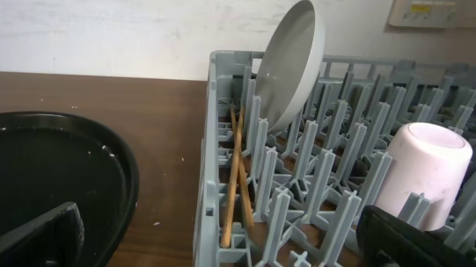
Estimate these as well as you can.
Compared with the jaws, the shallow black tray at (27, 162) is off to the left.
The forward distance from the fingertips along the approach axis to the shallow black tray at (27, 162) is 0.230 metres.
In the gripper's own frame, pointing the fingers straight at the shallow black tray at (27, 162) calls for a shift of 0.242 metres to the left and 0.135 metres down.
